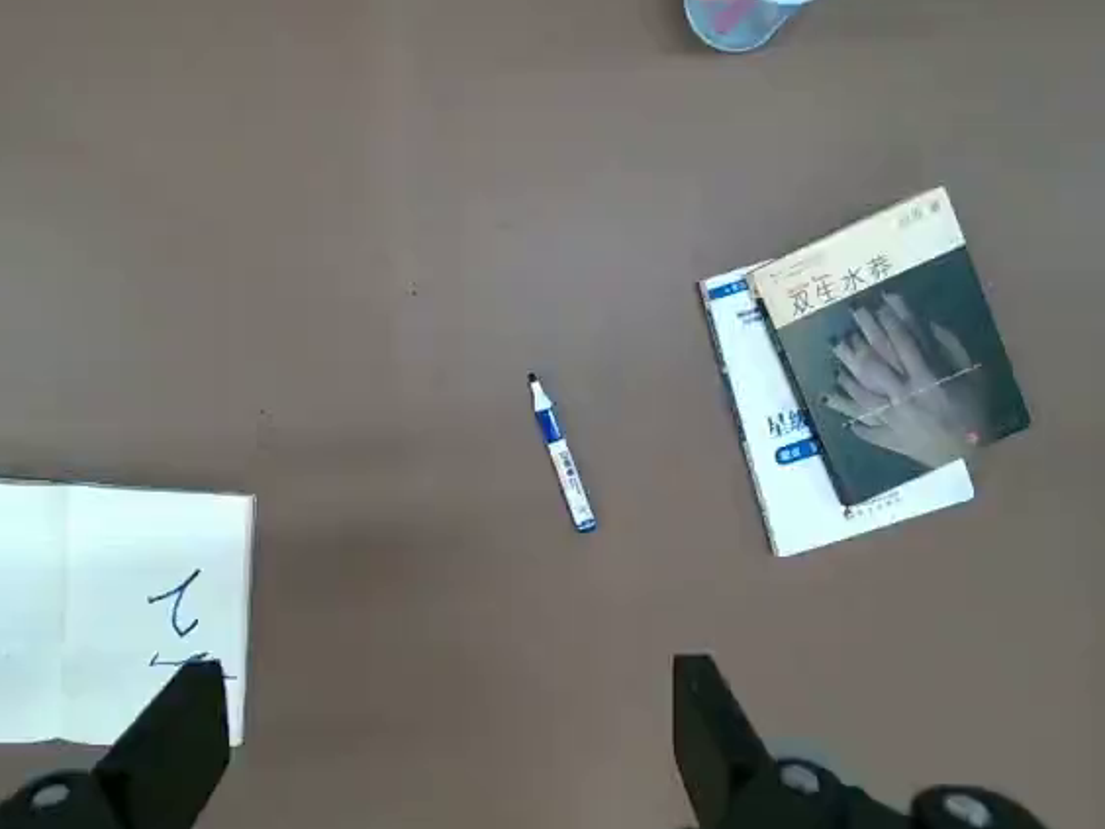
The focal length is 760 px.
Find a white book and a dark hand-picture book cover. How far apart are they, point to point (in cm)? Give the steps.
White book: at (46, 606), depth: about 60.5 cm
Dark hand-picture book cover: at (880, 318), depth: about 59.9 cm
Difference across the image: about 70.6 cm
Depth difference = 60.5 - 59.9 = 0.6 cm
Total distance = sqrt(difference across the image^2 + depth difference^2) = sqrt(70.6^2 + 0.6^2) = 70.6 cm
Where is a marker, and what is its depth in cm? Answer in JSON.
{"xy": [567, 471], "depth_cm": 61.7}
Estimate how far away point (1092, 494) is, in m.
0.642
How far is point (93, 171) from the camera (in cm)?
59.8
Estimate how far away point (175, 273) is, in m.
0.605
